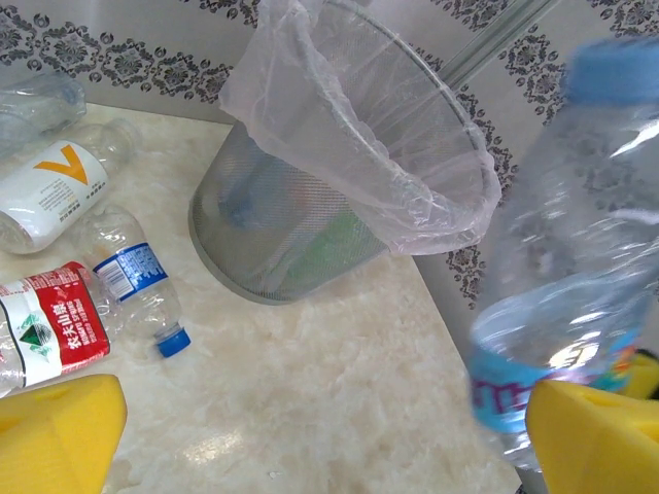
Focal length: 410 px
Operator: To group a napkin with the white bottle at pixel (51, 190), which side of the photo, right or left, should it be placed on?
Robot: Left.
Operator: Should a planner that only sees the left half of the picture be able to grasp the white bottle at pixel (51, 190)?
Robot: Yes.
